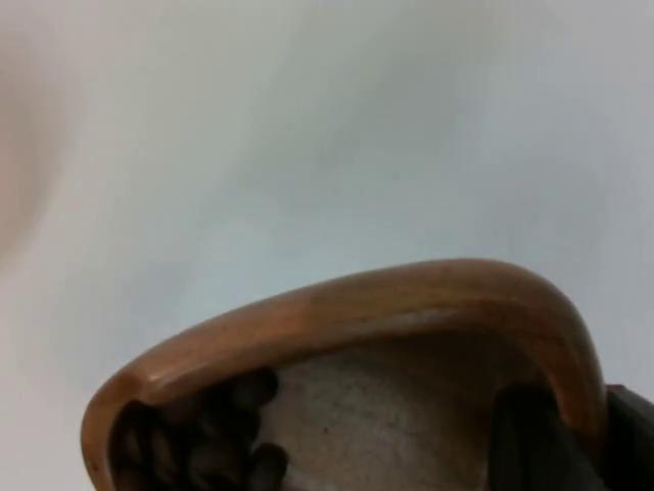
* **deeper of pixel (452, 43) and the cup at (195, 441):** Pixel (452, 43).
* **depth reading for pixel (608, 92):** 32 cm.
* **depth to pixel (20, 461):** 31 cm.
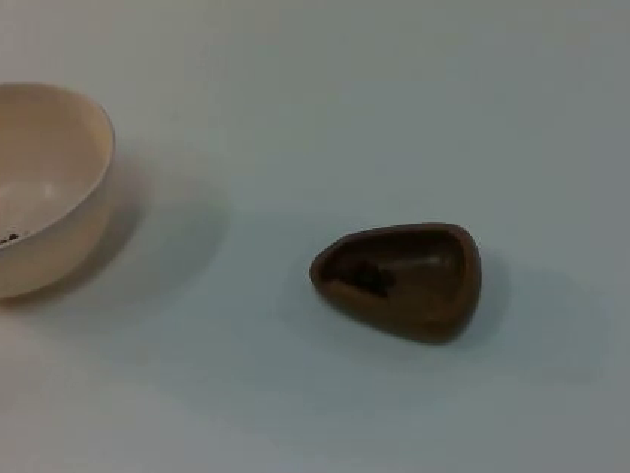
* **deeper of the cup at (432, 279) and pixel (173, 169):** Pixel (173, 169).
* **depth reading for pixel (58, 243):** 49 cm.
* **depth to pixel (218, 181):** 59 cm.
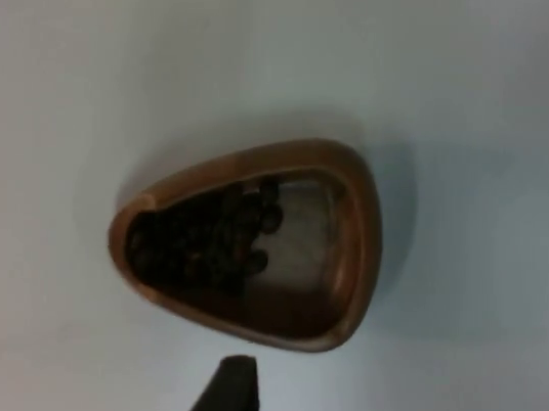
* **depth reading for pixel (488, 161):** 23 cm.
* **depth to the cup at (352, 244):** 22 cm.
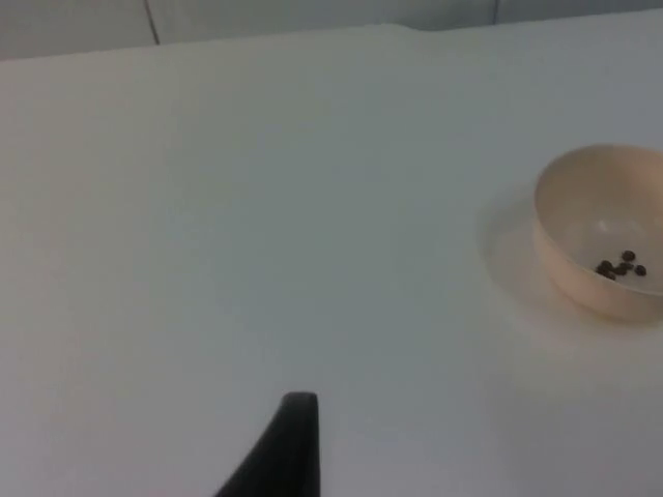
* **depth reading for the bowl at (576, 217):** 52 cm.
* **depth to pixel (121, 173):** 58 cm.
